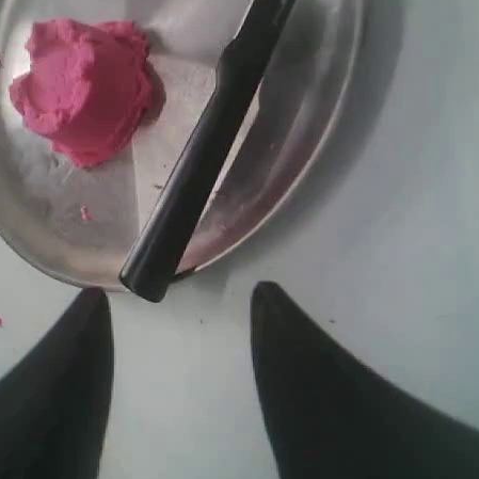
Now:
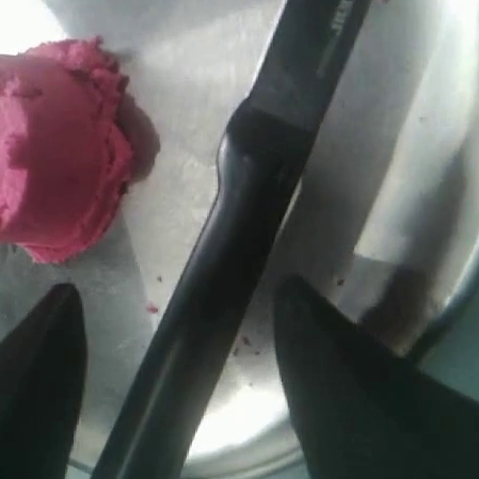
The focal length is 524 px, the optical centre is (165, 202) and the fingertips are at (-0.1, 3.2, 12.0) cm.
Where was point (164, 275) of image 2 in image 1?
[168, 163]
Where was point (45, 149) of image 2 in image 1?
[102, 73]
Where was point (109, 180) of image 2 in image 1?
[135, 104]
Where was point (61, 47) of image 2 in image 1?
[111, 24]
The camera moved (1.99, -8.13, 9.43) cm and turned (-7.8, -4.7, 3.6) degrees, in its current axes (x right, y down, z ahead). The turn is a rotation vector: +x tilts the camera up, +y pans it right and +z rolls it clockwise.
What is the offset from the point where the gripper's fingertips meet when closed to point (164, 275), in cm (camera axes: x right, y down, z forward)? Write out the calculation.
Match in image 1: (168, 163)
Lens distortion: small
With the camera's turn undone = (168, 163) rotated by (7.8, 4.7, -3.6) degrees = (207, 88)
Disparity in y = 88 − 275 = -187 px
Pixels from centre = 88 − 202 = -114 px
Depth = (focal length × move down − pixels from centre × move ahead) / disparity = (524 × (-8.13) − (-114) × 9.43) / (-187) = (-4260.12 − (-1075.02)) / (-187) = -3185.1 / (-187) = 17.0 cm
Right of the camera = (x − centre x) × depth / focal length = (164 − 165) × 17.0 / 524 = 0.0 cm
Down from the camera = (y − centre y) × depth / focal length = (275 − 202) × 17.0 / 524 = 2.4 cm
Offset = (right, down, depth) − fingertips = (0.0, 2.4, 17.0) − (-0.1, 3.2, 12.0) = (0.1, -0.8, 5.0) cm
If I closed now, would that point be between the fingertips? no
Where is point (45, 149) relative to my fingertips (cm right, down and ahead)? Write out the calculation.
Match in image 1: (102, 73)
Lens distortion: small
With the camera's turn undone = (102, 73) rotated by (7.8, 4.7, -3.6) degrees = (133, -1)
Disparity in y = -1 − 149 = -150 px
Pixels from centre = -1 − 202 = -203 px
Depth = (focal length × move down − pixels from centre × move ahead) / disparity = (524 × (-8.13) − (-203) × 9.43) / (-150) = (-4260.12 − (-1914.29)) / (-150) = -2345.83 / (-150) = 15.6 cm
Right of the camera = (x − centre x) × depth / focal length = (45 − 165) × 15.6 / 524 = -3.6 cm
Down from the camera = (y − centre y) × depth / focal length = (149 − 202) × 15.6 / 524 = -1.6 cm
Offset = (right, down, depth) − fingertips = (-3.6, -1.6, 15.6) − (-0.1, 3.2, 12.0) = (-3.5, -4.8, 3.6) cm
If I closed now, would that point be between the fingertips? no
